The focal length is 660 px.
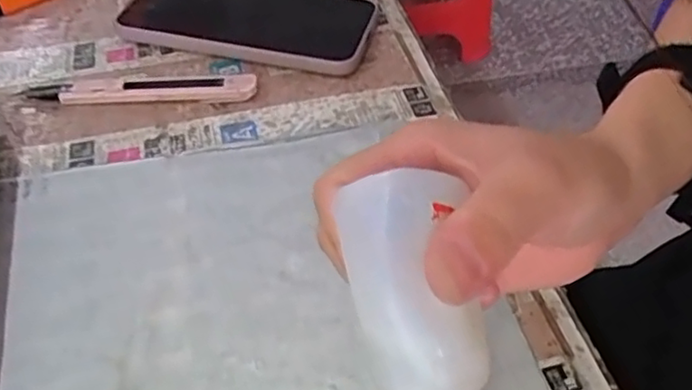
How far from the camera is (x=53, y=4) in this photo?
467 millimetres

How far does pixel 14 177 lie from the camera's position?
349 mm

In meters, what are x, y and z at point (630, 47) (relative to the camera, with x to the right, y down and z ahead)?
(0.832, -0.432, 1.905)

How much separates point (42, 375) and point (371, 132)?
0.200 meters

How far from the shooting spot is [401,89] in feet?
1.299

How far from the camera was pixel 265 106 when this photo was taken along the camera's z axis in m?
0.387

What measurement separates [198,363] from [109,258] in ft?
0.238

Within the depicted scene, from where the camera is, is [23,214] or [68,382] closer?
[68,382]

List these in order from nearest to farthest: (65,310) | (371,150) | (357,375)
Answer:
(371,150)
(357,375)
(65,310)

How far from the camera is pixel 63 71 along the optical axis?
41.4 cm

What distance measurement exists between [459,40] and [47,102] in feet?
5.150

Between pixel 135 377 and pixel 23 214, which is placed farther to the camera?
pixel 23 214

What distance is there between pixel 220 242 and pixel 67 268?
0.232 feet

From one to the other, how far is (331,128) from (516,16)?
1779 mm

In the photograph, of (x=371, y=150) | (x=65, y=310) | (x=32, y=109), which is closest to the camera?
(x=371, y=150)

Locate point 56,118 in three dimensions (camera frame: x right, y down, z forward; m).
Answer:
(-0.167, -0.044, 0.384)

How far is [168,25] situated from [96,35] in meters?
0.058

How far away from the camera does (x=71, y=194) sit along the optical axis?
0.339 meters

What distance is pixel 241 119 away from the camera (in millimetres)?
379

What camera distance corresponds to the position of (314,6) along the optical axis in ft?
1.468

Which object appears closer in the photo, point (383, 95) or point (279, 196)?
point (279, 196)

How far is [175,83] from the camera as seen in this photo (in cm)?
39.6

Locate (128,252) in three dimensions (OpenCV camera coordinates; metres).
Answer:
(-0.102, 0.027, 0.310)
